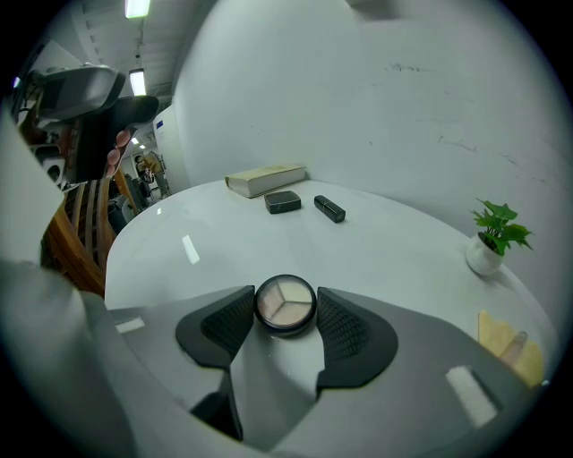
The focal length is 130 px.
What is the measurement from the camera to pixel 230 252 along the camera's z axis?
173 mm

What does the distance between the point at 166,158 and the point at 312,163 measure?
3.364 m

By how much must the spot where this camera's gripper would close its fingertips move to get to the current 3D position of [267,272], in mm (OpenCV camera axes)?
(-14, 0, 36)

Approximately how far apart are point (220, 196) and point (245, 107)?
0.468 metres

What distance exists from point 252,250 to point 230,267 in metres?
0.037

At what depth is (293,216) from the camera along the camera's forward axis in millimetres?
240

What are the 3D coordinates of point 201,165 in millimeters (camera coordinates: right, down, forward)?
(-941, -649, 1293)

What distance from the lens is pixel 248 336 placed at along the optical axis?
3.45 inches

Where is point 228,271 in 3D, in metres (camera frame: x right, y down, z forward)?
(-0.068, 0.055, 0.146)

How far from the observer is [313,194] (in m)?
0.325

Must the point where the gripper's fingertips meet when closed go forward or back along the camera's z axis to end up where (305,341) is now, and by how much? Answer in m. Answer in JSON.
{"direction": "back", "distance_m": 0.023}

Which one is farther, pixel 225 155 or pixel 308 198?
pixel 225 155

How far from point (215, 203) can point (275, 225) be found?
0.204 meters

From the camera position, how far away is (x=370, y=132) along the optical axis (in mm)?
257

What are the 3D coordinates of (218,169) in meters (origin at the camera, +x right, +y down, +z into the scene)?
(-0.558, -0.446, 0.989)

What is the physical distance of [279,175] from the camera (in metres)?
0.365

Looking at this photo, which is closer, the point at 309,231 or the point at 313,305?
the point at 313,305

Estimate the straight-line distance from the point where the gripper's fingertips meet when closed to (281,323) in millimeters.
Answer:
29

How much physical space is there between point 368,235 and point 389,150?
0.756ft

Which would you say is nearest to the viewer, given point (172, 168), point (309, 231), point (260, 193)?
point (309, 231)

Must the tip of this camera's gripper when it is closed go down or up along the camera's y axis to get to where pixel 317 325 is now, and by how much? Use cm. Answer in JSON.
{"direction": "down", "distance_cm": 3.1}

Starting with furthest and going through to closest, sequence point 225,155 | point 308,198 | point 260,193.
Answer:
point 225,155 > point 260,193 > point 308,198

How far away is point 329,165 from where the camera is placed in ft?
1.232

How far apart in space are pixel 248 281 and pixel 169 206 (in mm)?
419

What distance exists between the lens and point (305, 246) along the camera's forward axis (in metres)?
0.174

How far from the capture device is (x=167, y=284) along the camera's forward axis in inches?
5.01

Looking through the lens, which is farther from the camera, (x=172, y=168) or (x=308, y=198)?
(x=172, y=168)
